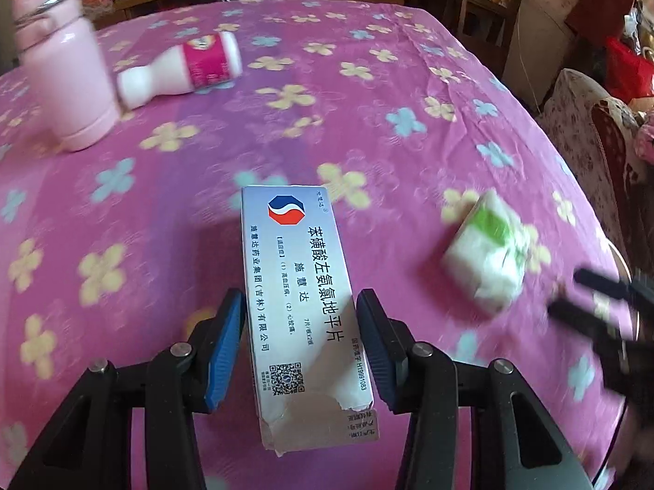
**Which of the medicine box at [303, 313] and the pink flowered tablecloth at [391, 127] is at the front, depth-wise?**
The medicine box at [303, 313] and the pink flowered tablecloth at [391, 127] differ in depth, and the closer of them is the medicine box.

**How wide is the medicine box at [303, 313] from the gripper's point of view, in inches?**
Width-wise, the medicine box at [303, 313] comes in at 1.6 inches.

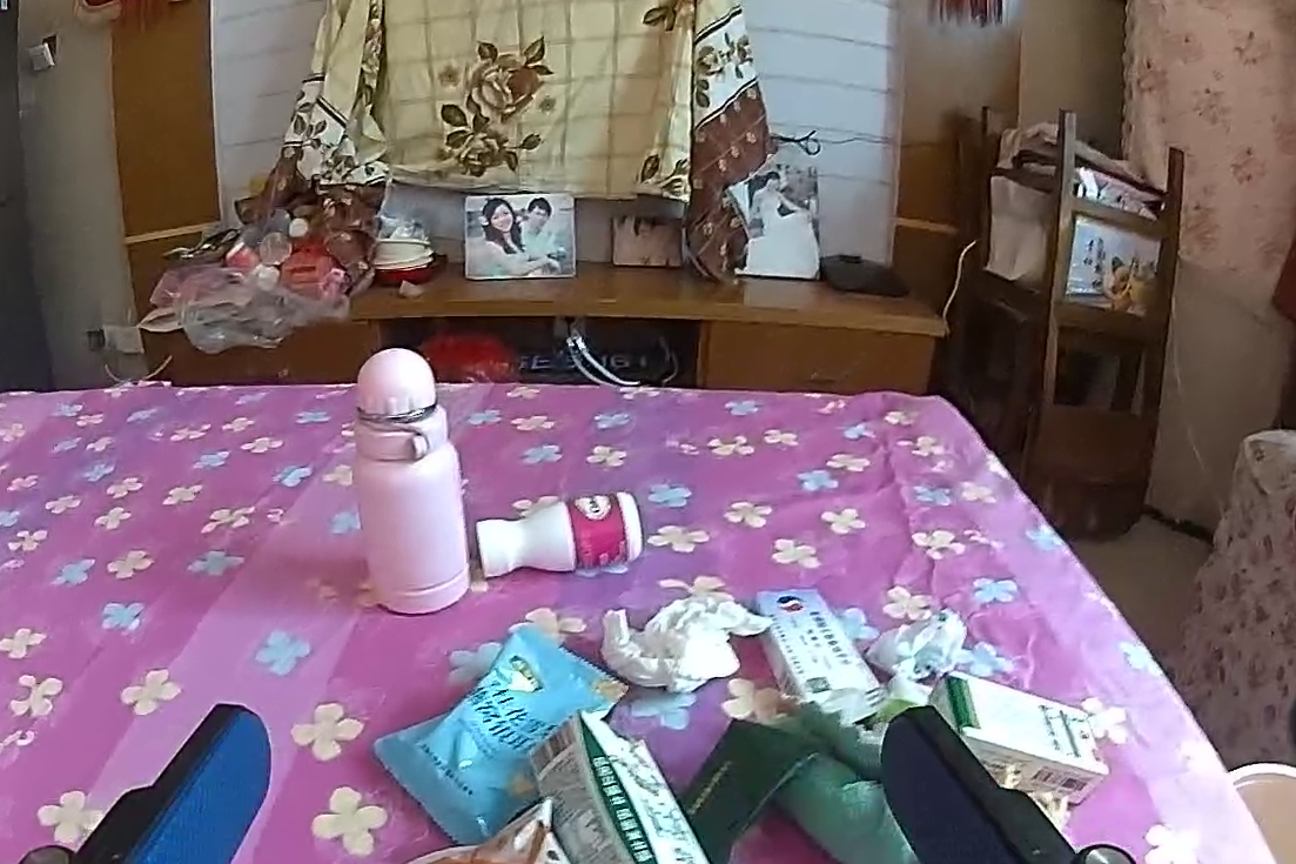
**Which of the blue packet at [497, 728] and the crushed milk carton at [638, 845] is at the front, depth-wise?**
The blue packet at [497, 728] and the crushed milk carton at [638, 845] differ in depth, and the closer of them is the crushed milk carton.

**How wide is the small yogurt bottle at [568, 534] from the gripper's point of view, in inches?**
Width-wise, the small yogurt bottle at [568, 534] comes in at 1.9 inches.

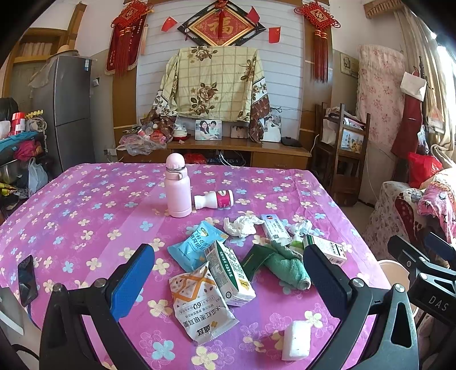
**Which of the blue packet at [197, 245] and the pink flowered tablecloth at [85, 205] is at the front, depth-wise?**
The blue packet at [197, 245] and the pink flowered tablecloth at [85, 205] differ in depth, and the closer of them is the blue packet.

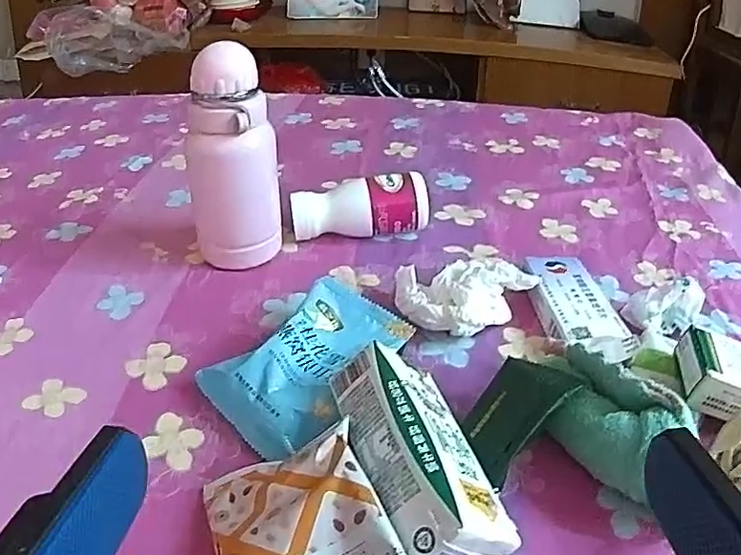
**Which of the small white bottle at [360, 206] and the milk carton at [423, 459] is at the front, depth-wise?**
The small white bottle at [360, 206] and the milk carton at [423, 459] differ in depth, and the closer of them is the milk carton.

